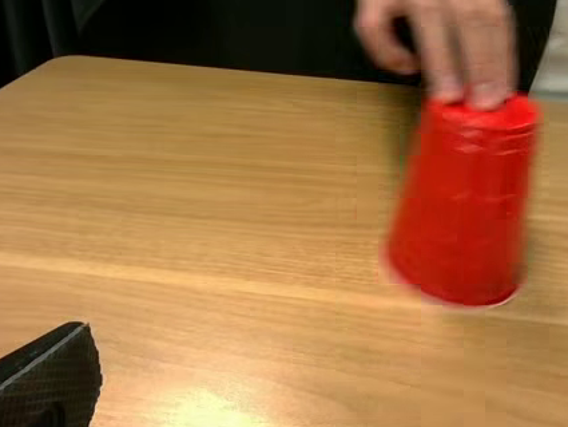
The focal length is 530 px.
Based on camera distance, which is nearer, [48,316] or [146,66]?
[48,316]

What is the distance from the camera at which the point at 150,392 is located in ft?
0.879

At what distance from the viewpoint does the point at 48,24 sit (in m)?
0.639

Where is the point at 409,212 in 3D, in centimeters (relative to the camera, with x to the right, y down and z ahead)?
(7.6, -0.1, 31.0)

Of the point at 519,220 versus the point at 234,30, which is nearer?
the point at 519,220

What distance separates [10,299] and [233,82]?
1.135ft

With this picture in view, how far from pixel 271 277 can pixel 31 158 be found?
9.70 inches

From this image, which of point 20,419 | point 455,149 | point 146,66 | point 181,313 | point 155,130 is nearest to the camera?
point 20,419

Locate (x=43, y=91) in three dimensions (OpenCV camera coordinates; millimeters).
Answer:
(-248, -127, 559)

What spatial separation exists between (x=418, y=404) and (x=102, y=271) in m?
0.204

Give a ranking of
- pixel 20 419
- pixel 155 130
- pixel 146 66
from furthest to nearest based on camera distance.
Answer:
1. pixel 146 66
2. pixel 155 130
3. pixel 20 419

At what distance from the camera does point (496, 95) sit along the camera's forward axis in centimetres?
27.1

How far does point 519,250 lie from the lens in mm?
310

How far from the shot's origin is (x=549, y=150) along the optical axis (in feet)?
1.545

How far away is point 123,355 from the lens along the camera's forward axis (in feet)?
0.942

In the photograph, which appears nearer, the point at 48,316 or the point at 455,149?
the point at 455,149

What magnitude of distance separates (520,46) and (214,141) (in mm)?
379

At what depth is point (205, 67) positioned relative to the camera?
0.619m

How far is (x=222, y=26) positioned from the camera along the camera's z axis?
0.633 metres

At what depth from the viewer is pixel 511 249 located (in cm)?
29.7

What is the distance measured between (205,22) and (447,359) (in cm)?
50.7

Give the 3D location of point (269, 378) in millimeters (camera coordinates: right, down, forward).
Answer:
(-7, 83, 273)

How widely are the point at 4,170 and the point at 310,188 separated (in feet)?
0.793
